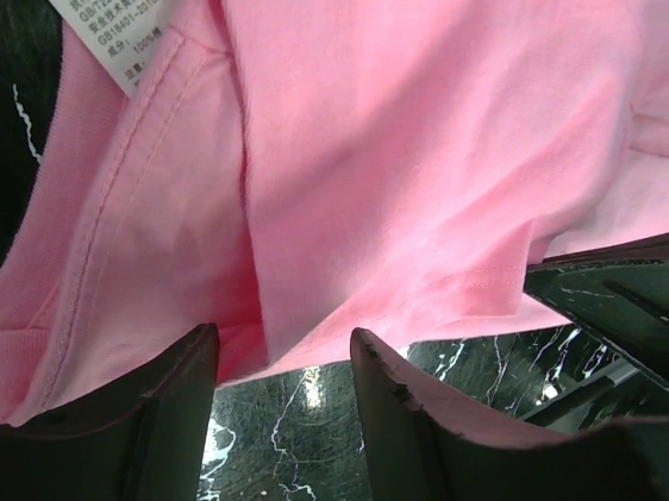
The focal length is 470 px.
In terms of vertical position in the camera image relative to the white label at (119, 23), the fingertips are further down.
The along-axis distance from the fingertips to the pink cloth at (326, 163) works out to 3.4 centimeters.
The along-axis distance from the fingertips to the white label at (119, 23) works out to 2.7 centimeters.
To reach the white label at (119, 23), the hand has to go left.
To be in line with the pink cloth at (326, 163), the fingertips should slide 1.3 centimeters to the right.
